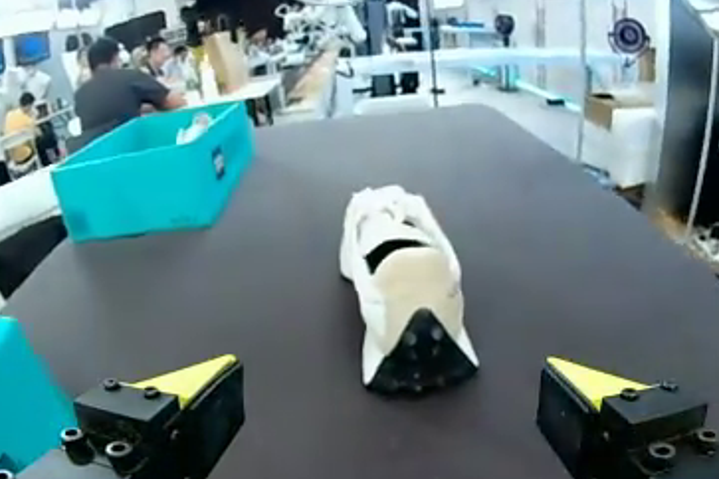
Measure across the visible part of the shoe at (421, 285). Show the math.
Real size ≈ 7.7 cm
Edges: (358, 299), (459, 278)
Size in the image = √((459 - 358)² + (299 - 278)²) = 103 px
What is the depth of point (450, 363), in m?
0.298
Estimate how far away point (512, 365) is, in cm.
33.0
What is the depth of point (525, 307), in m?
0.396
